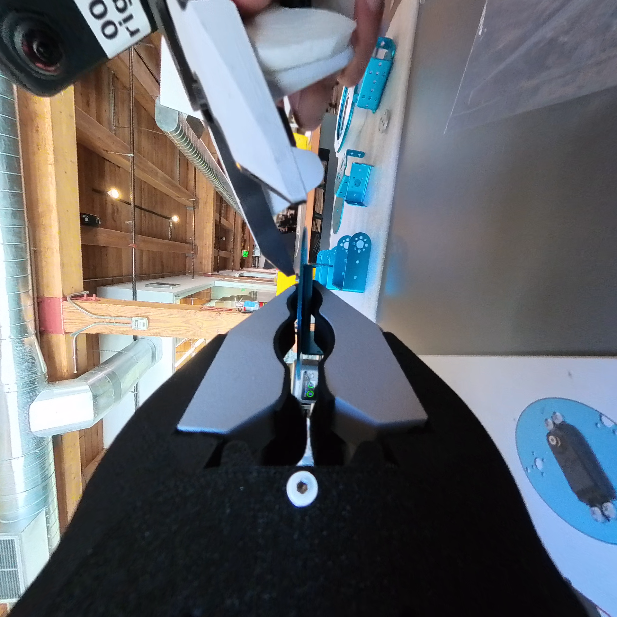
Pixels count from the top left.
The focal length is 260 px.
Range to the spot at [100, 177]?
3646 millimetres
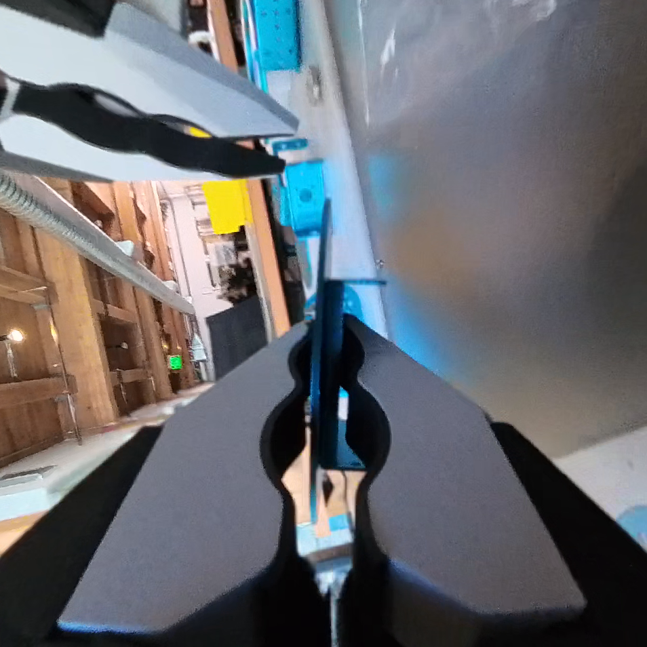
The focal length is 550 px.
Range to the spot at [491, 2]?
133 millimetres
